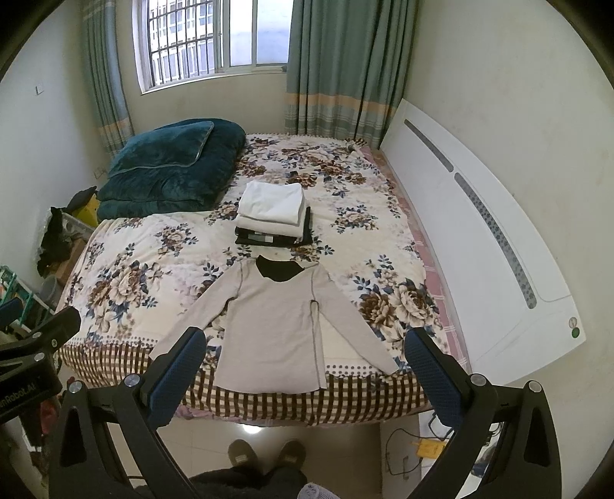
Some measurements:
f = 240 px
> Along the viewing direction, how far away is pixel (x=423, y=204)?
121 centimeters
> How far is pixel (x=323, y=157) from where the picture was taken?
146 centimeters
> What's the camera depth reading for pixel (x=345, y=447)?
115 centimeters
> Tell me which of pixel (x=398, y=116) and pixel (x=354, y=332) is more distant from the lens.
Pixel (x=398, y=116)
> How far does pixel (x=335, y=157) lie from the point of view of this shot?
146 centimeters
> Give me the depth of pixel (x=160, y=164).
108 centimeters
